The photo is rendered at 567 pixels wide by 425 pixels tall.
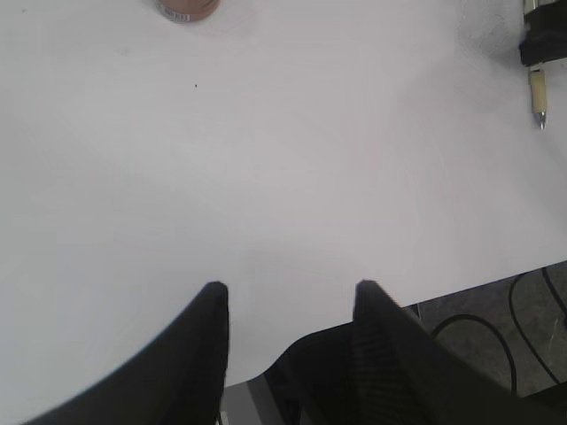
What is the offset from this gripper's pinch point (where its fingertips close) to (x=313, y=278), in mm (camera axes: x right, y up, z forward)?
(23, -39, 262)

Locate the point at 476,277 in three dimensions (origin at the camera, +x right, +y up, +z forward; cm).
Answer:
(18.2, -7.6, 41.8)

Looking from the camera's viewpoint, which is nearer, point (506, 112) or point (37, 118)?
point (37, 118)

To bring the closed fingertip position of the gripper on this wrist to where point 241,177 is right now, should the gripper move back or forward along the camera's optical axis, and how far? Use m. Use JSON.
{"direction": "forward", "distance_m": 0.243}

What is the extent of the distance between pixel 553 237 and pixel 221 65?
1.170 feet

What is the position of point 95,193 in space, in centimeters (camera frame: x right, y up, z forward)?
(-14.6, 0.3, 34.0)

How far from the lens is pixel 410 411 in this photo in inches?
2.89

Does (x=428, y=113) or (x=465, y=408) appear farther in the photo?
(x=428, y=113)

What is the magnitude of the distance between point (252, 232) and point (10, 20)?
24.0cm

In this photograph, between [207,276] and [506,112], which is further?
[506,112]

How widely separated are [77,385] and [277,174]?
23.0 centimetres

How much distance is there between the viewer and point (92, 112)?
0.336 m

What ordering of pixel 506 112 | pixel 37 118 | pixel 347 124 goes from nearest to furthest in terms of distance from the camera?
pixel 37 118
pixel 347 124
pixel 506 112

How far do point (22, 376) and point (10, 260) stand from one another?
3.53 inches

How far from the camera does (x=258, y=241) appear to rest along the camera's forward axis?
0.369 m

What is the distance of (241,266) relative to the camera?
368mm

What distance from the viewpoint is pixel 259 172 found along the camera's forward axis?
1.202ft

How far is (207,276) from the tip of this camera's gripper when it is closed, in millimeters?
252

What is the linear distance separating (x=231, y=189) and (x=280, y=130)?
2.53 inches

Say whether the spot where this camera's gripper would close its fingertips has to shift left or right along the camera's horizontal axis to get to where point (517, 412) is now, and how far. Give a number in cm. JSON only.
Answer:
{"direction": "right", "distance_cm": 3.1}

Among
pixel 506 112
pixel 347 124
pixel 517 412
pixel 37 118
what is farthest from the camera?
pixel 506 112

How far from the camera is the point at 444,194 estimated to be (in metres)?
0.405

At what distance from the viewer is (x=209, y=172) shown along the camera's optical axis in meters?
0.358

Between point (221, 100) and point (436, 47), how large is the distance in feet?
0.654

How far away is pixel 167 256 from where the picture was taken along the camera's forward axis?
35.4 cm

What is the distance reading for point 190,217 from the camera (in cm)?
35.6

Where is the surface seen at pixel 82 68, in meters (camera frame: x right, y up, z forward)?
(-0.153, 0.098, 0.333)
